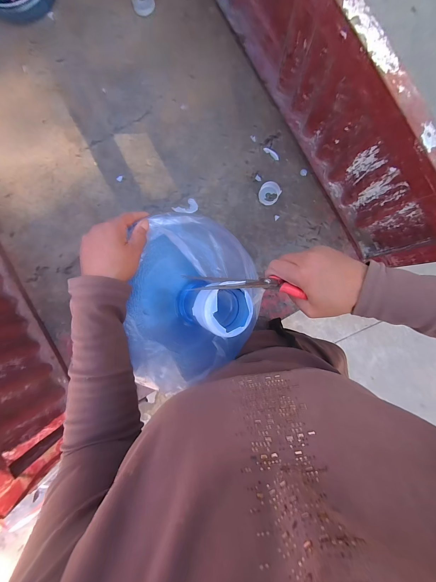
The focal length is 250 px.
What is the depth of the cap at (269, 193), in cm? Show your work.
Edges: (269, 181), (269, 205)
Actual span ≈ 7.2 cm
Apparent span = 205 − 181 = 24 px
Depth = focal length × actual span / apparent span = 250 × 7.2 / 24 = 75.0 cm
